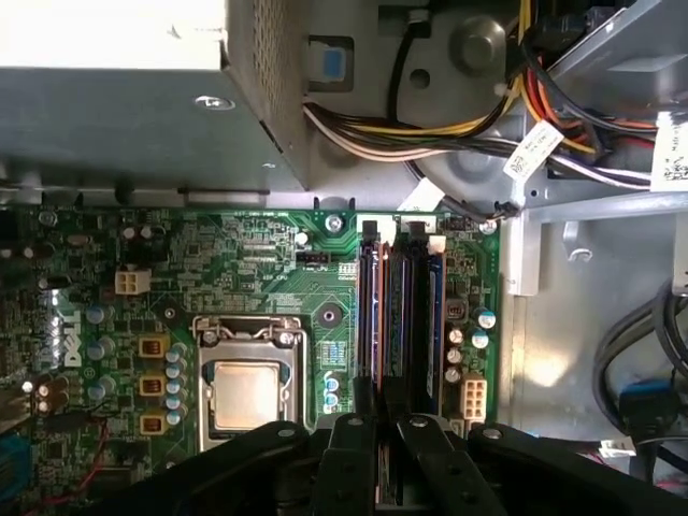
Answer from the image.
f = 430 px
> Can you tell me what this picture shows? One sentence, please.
A black gripper reaches over the memory slots of a green motherboard inside an open metal computer case, with bundles of cables nearby.
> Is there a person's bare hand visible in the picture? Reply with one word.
No
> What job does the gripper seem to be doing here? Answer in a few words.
Handling computer memory modules
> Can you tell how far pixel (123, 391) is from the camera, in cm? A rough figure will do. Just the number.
20
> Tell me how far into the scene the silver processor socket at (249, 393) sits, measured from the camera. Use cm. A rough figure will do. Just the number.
20
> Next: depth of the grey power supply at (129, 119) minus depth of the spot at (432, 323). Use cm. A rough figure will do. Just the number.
-10
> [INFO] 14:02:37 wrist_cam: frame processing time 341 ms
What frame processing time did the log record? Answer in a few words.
341 ms
